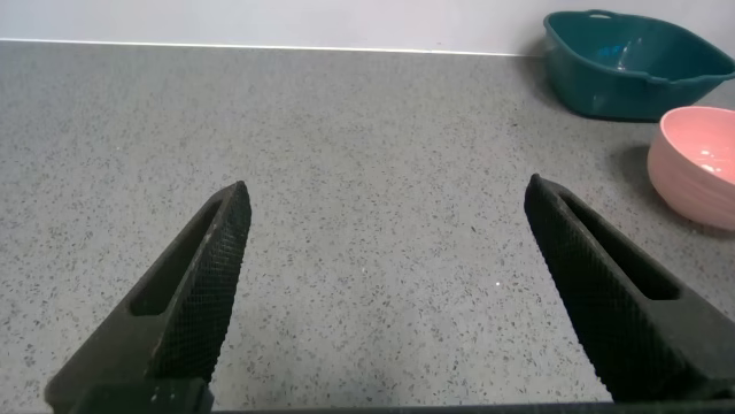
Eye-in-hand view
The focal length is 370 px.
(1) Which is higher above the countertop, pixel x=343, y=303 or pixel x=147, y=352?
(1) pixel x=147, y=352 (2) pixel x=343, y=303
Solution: 1
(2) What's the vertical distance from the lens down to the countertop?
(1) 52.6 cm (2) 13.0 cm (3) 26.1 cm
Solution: 3
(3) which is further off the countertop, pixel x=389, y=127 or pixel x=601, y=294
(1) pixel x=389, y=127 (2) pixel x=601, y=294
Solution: 2
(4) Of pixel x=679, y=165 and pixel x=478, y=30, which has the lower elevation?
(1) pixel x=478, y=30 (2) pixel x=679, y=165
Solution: 1
